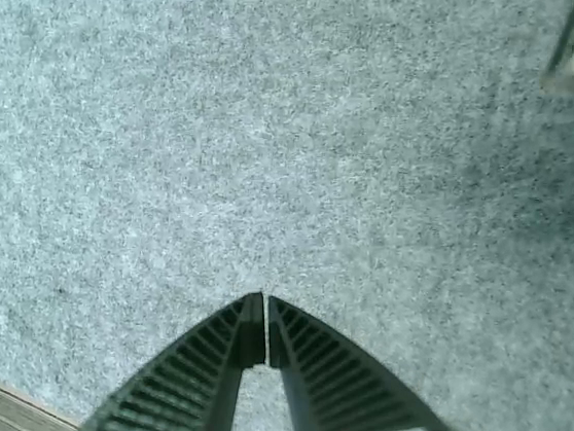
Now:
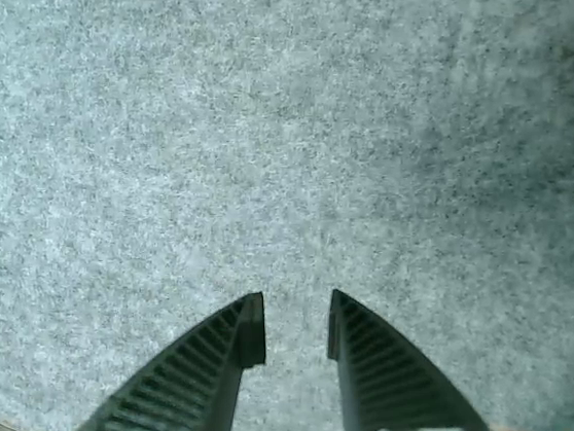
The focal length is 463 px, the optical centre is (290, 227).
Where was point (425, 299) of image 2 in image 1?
[465, 322]
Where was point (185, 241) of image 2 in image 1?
[246, 261]
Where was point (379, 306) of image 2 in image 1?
[421, 326]
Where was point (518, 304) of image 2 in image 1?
[555, 330]
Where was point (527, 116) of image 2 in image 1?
[561, 157]
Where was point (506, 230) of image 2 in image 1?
[543, 260]
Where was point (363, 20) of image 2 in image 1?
[412, 71]
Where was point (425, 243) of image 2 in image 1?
[466, 270]
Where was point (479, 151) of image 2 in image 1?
[517, 188]
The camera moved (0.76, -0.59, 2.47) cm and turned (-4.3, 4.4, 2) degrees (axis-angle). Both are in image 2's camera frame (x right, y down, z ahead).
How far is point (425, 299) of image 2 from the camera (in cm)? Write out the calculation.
Same point in image 1: (465, 322)
Lens distortion: small
Corrected for the turn = (465, 322) rotated by (4.3, -4.4, -2) degrees = (426, 279)
Disparity in y = 279 - 299 = -20 px
Pixels from centre = 279 - 227 = 52 px
Depth = (focal length · move down - pixels from centre · move ahead) / disparity = (463 · (-0.59) - 52 · 2.47) / (-20) = (-273.17 - 128.44) / (-20) = -401.61 / (-20) = 20.1 cm
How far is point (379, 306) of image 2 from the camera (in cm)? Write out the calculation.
Same point in image 1: (421, 326)
Lens distortion: small
Corrected for the turn = (421, 326) rotated by (4.3, -4.4, -2) degrees = (385, 285)
Disparity in y = 285 - 306 = -21 px
Pixels from centre = 285 - 227 = 58 px
Depth = (focal length · move down - pixels from centre · move ahead) / disparity = (463 · (-0.59) - 58 · 2.47) / (-21) = (-273.17 - 143.26) / (-21) = -416.43 / (-21) = 19.8 cm
